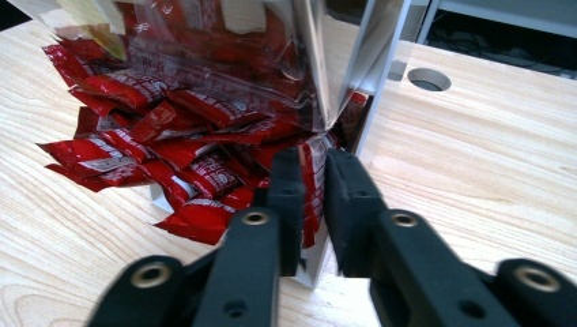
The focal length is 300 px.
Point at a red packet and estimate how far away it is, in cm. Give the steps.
Position in the image: (227, 113)
Opposite edges: (171, 100), (253, 121)
Apparent size = √((253 − 171)² + (121 − 100)²) = 85 px
Real size ≈ 2.8 cm
Depth = focal length × real size ÷ apparent size = 300 × 2.8 ÷ 85 = 9.9 cm
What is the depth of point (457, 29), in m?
1.774
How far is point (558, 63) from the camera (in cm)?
160.8
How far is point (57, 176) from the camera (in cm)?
24.5
